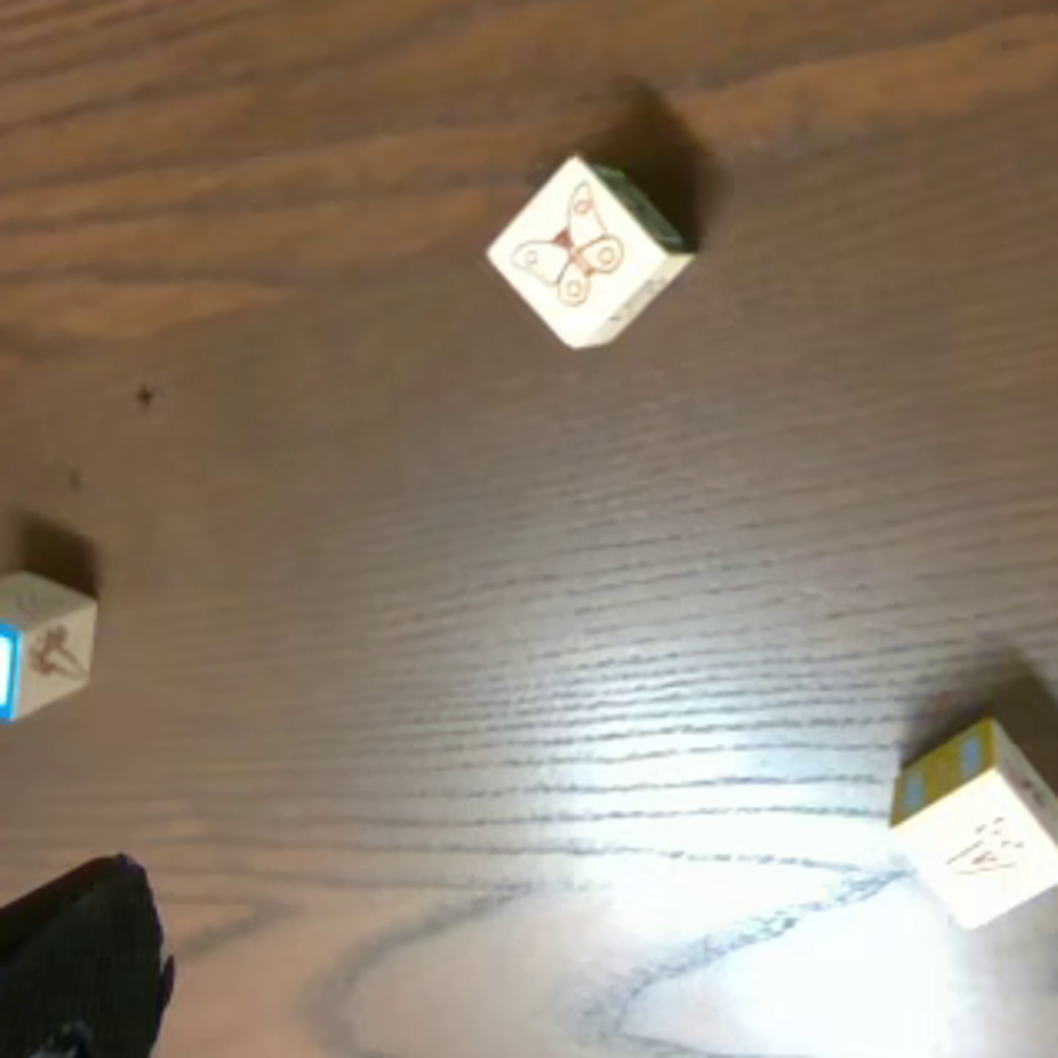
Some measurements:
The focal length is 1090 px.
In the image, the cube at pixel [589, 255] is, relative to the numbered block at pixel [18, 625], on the right.
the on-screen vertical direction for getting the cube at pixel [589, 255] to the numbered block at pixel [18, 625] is down
